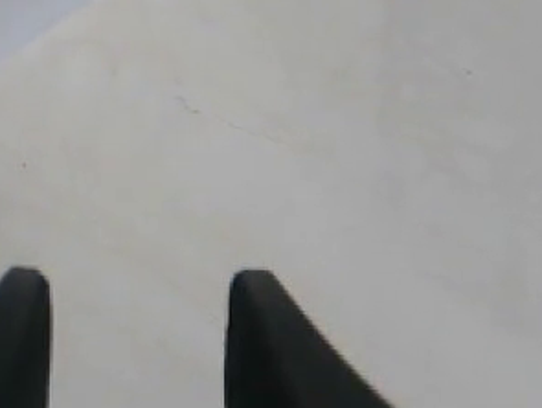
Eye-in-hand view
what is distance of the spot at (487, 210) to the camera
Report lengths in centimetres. around 47.7 centimetres
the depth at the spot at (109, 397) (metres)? around 0.334 metres
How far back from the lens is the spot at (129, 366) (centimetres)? around 34.1 centimetres
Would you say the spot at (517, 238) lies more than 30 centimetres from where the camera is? yes
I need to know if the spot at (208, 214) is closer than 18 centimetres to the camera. no
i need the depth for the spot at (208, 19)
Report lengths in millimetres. around 392 millimetres
